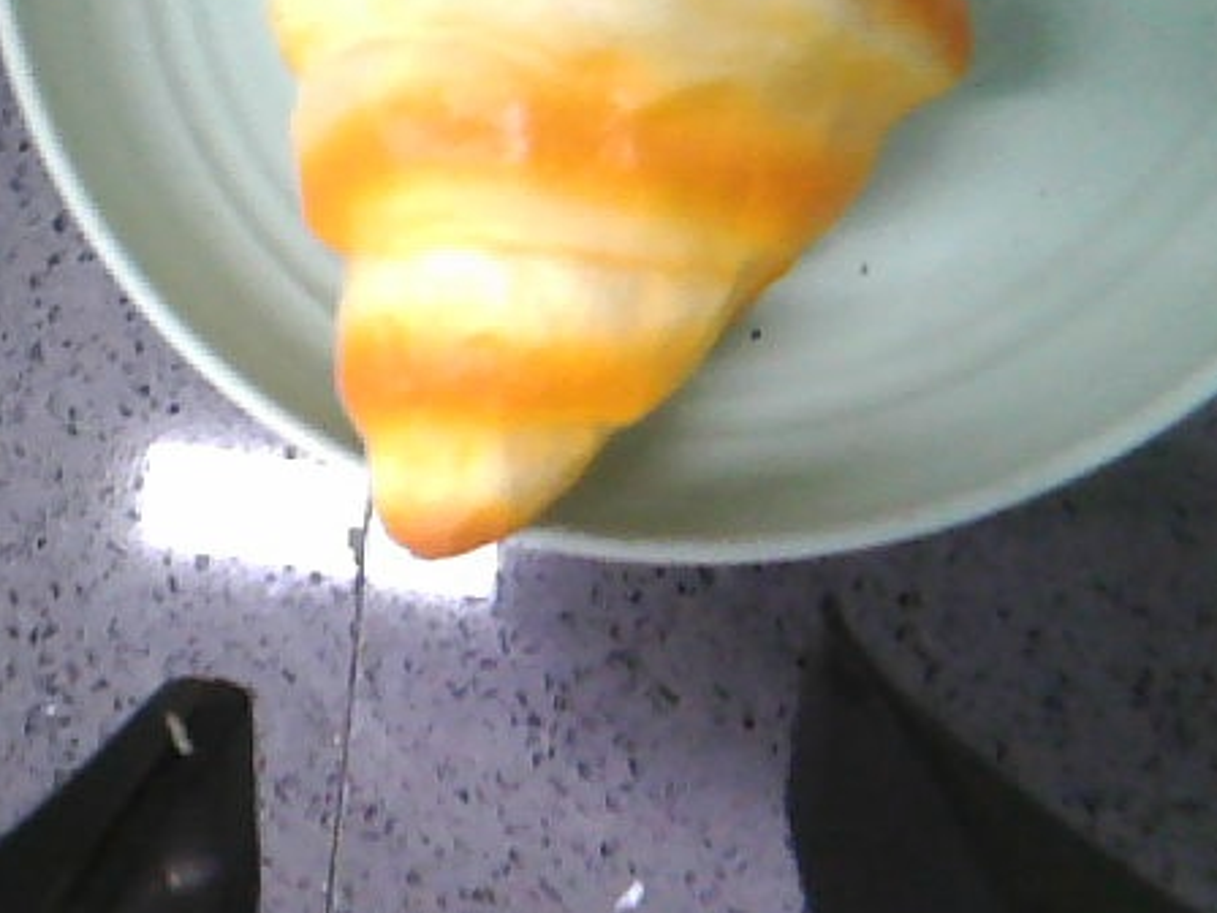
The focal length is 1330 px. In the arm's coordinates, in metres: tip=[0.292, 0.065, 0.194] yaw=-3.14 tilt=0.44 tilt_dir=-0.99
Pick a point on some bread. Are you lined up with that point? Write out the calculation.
Bread: at (609, 33)
Spot straight below the gripper: (664, 619)
Gap right in the picture: about 0.006 m (measured parallel to the ground, though from here the point appears left of the landing spot)
Gap up in the picture: about 0.069 m
Picture right, in the arm's axes = (cos(yaw), sin(yaw)) = (cos(-3.14), sin(-3.14)) = (-1.000, -0.002)
Picture up, in the arm's axes = (-sin(yaw), cos(yaw)) = (0.002, -1.000)
Move = gap right * picture right + gap up * picture up = 0.006 * (-1.000, -0.002) + 0.069 * (0.002, -1.000) = (-0.006, -0.069) m
New position = tip + move = (0.292, 0.065) + (-0.006, -0.069) = (0.286, -0.004) m
Length of the move = sqrt((-0.006)^2 + (-0.069)^2) = 0.069 m
Lined up (within 0.02 m)? 0.069 >= 0.02, so no
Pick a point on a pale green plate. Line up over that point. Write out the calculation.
Pale green plate: at (1109, 224)
Spot straight below the gripper: (664, 619)
Gap right in the picture: about 0.061 m
Gap up in the picture: about 0.054 m
Picture right, in the arm's axes = (cos(yaw), sin(yaw)) = (cos(-3.14), sin(-3.14)) = (-1.000, -0.002)
Picture up, in the arm's axes = (-sin(yaw), cos(yaw)) = (0.002, -1.000)
Move = gap right * picture right + gap up * picture up = 0.061 * (-1.000, -0.002) + 0.054 * (0.002, -1.000) = (-0.061, -0.054) m
New position = tip + move = (0.292, 0.065) + (-0.061, -0.054) = (0.231, 0.011) m
Length of the move = sqrt((-0.061)^2 + (-0.054)^2) = 0.081 m
Already lined up (within 0.02 m)? 0.081 >= 0.02, so no
